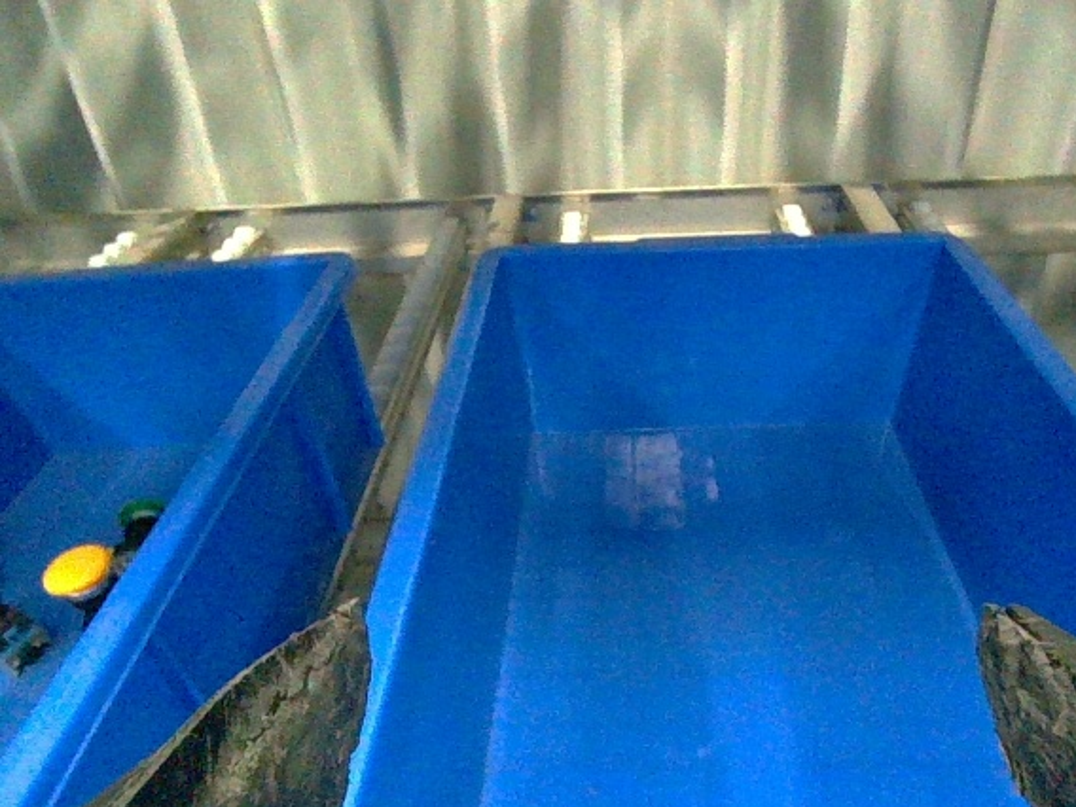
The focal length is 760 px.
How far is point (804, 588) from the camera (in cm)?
52.8
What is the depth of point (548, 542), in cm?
57.3
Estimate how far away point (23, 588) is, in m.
0.54
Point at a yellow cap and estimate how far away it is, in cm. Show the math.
Position in the image: (72, 576)
Edges: (44, 571), (108, 571)
Apparent size = 108 − 44 = 64 px
True size ≈ 4.0 cm
Distance from the camera = focal length × true size ÷ apparent size = 760 × 4.0 ÷ 64 = 47.5 cm
